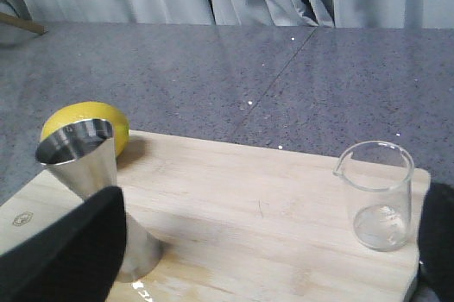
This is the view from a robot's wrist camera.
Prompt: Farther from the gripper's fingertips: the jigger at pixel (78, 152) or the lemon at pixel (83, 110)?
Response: The lemon

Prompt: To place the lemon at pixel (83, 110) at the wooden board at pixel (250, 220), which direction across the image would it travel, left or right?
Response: Right

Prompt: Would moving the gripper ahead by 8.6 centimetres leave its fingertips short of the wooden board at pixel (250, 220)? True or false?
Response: True

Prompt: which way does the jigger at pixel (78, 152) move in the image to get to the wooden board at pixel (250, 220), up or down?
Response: Down

